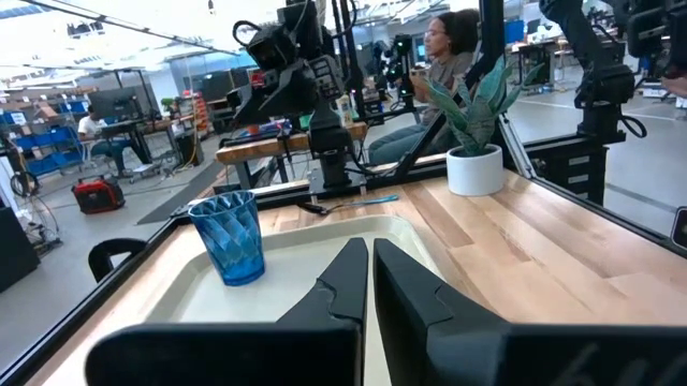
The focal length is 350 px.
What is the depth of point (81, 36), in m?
4.64
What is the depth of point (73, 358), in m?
0.40
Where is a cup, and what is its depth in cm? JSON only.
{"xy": [222, 216], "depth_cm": 44.2}
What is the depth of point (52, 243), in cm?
329.9
